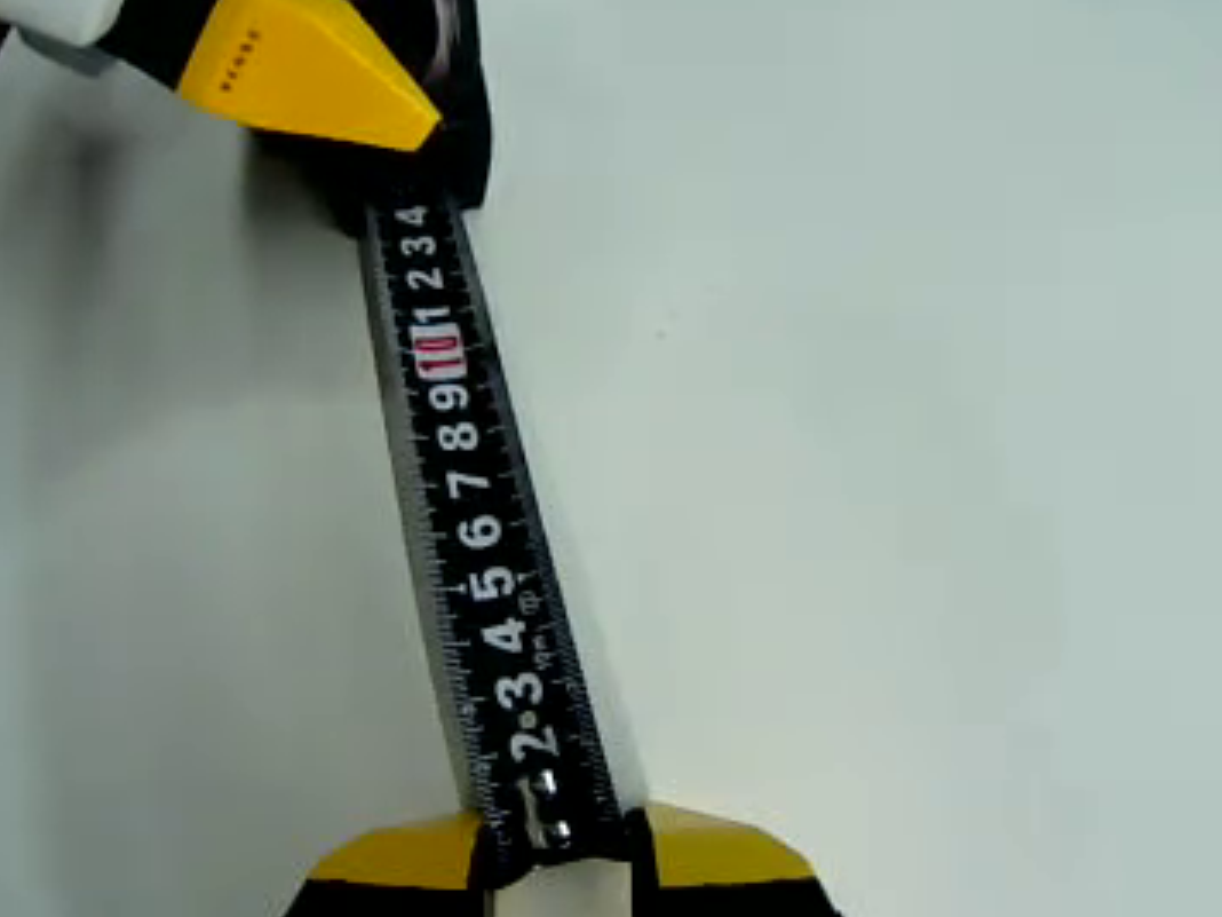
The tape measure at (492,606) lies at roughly 12.5 cm from the camera.
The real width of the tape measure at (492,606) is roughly 2.4 cm.
